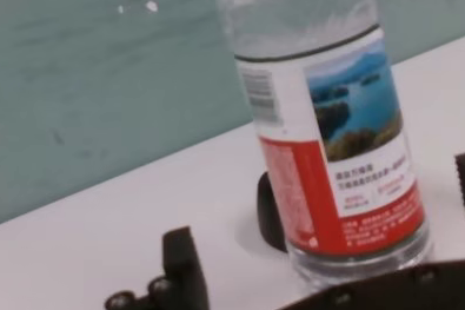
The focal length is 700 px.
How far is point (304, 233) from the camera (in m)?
0.30
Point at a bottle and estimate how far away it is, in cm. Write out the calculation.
Location: (296, 2)
Endpoints: (233, 53), (377, 15)
Size in pixels = √((377 − 233)² + (53 − 15)²) = 149 px
Actual size ≈ 5.9 cm
Depth = focal length × actual size ÷ size in pixels = 700 × 5.9 ÷ 149 = 27.7 cm
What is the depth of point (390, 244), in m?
0.29
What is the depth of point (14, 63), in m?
0.54
